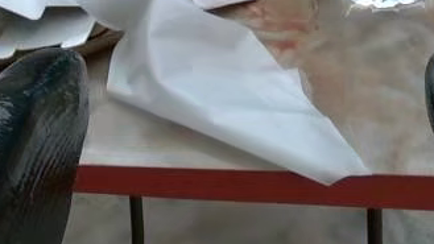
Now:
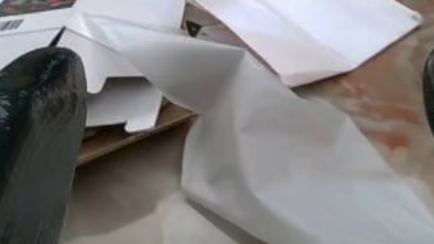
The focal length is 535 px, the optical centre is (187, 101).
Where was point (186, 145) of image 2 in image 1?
[112, 58]
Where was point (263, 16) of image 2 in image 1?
out of view
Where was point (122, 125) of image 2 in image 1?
[59, 46]
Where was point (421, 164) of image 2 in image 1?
[303, 59]
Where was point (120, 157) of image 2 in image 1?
hidden
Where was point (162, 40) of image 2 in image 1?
out of view
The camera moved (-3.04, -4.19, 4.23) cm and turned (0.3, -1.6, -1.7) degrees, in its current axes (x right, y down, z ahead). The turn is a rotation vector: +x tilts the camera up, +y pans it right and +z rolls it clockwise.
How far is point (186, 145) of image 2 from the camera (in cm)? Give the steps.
Same point in image 1: (112, 58)
Lens distortion: small
Without the rotation = (112, 58) rotated by (-0.3, 1.6, 1.7) degrees = (128, 59)
Shift in y = 59 − 145 = -86 px
Pixels from centre = 59 − 101 = -42 px
Depth = (focal length × move down − pixels from centre × move ahead) ÷ shift = (535 × (-4.19) − (-42) × 4.23) ÷ (-86) = (-2241.65 − (-177.66)) ÷ (-86) = -2063.99 ÷ (-86) = 24.0 cm
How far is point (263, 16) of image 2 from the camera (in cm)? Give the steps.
Same point in image 1: out of view, so can't triangulate
Estimated depth ≈ 28.7 cm
